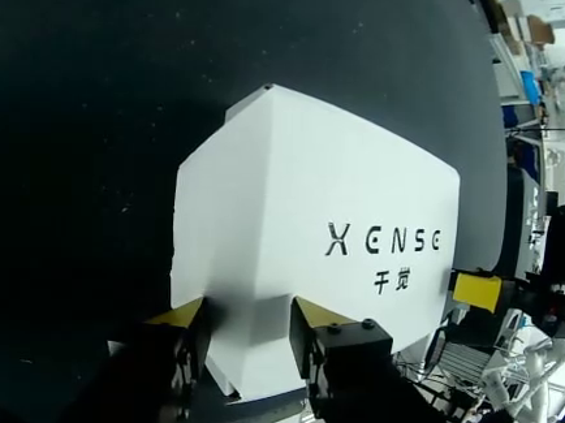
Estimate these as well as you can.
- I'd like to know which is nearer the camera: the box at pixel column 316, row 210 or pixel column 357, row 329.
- Pixel column 357, row 329
